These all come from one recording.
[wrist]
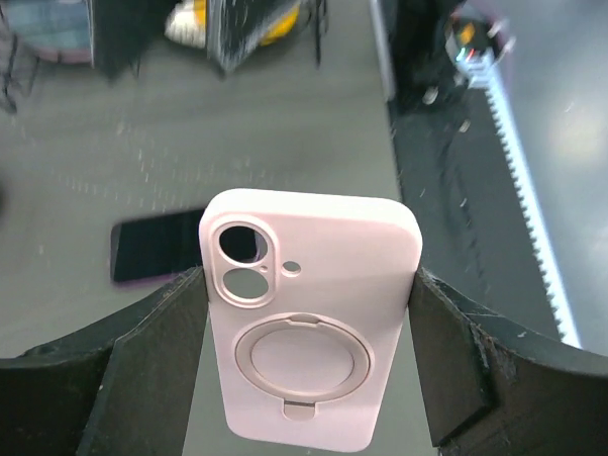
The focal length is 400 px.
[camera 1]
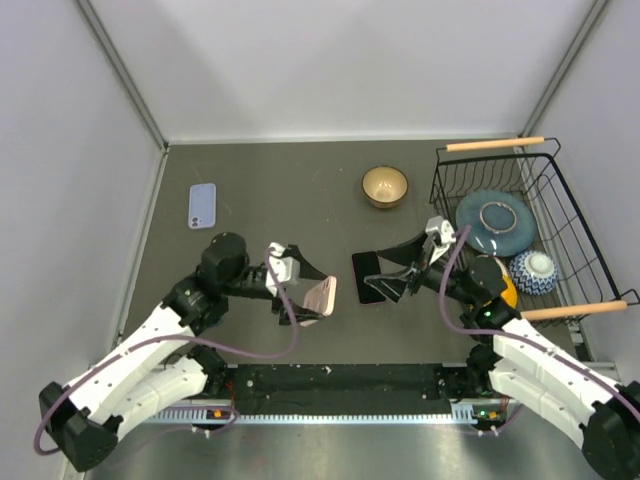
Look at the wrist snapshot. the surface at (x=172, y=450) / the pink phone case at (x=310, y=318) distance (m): 0.062
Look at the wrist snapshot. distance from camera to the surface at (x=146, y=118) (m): 0.468
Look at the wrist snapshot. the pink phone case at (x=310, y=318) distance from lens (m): 0.148
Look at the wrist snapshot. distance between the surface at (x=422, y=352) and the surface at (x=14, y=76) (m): 0.616
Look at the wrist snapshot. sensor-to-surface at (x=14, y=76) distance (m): 0.512
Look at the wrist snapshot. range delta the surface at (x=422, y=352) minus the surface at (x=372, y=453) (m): -0.189
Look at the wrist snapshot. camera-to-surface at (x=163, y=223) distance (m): 0.403
